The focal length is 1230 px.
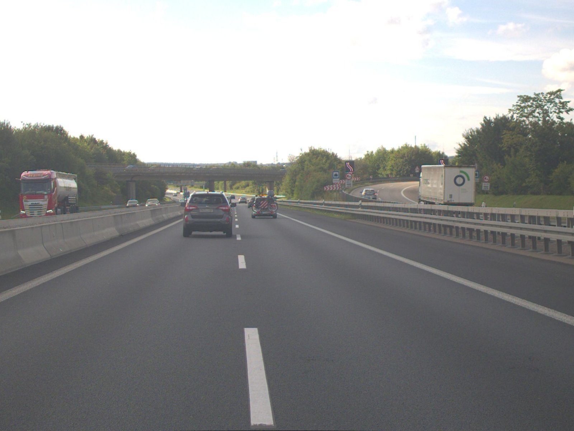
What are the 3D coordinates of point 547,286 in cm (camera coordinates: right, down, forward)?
(434, 118, 2056)

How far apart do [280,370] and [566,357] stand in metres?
2.81

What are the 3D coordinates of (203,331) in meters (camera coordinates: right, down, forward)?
(-0.93, 1.29, 13.79)

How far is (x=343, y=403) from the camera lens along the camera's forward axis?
908 cm

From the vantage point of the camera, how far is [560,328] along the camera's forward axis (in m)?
14.4

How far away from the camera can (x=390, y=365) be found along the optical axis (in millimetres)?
11107

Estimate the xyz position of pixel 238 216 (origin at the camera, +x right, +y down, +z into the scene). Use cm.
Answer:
(-174, 5, 4405)

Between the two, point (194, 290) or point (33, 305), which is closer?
point (33, 305)

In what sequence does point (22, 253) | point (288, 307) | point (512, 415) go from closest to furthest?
1. point (512, 415)
2. point (288, 307)
3. point (22, 253)

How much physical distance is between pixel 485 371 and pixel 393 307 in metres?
5.94

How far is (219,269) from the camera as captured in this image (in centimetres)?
2489

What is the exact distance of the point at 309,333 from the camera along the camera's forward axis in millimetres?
13565

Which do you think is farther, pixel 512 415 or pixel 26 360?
pixel 26 360

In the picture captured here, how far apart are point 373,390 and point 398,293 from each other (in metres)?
9.47

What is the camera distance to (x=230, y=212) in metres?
44.3

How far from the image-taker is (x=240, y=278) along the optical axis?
2265cm

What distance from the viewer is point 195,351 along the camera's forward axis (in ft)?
39.7

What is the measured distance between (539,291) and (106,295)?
22.6 ft

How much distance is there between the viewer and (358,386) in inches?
386

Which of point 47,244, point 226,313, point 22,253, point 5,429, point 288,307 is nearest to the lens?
point 5,429

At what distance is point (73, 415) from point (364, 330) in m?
5.86

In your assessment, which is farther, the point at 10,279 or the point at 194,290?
the point at 10,279

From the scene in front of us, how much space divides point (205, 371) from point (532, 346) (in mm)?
3710
